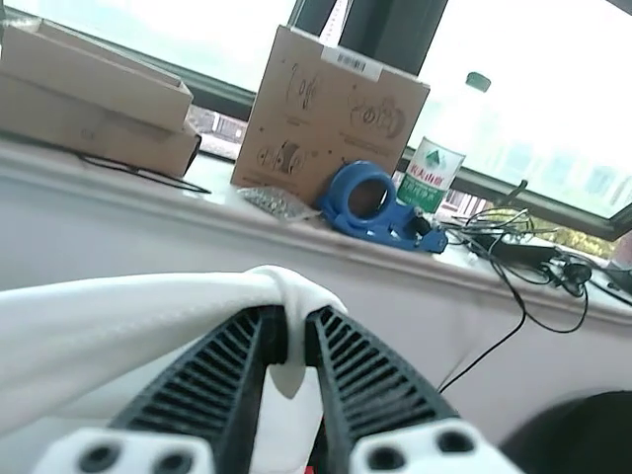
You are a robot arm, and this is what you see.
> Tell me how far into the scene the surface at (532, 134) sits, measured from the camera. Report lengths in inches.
39.8 inches
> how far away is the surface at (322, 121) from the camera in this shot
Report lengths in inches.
19.0 inches
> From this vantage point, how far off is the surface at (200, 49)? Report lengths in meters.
0.823 meters
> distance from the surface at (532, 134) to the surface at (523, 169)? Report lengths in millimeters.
81 millimeters
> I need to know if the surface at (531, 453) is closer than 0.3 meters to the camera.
no
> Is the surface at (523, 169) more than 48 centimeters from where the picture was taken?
yes
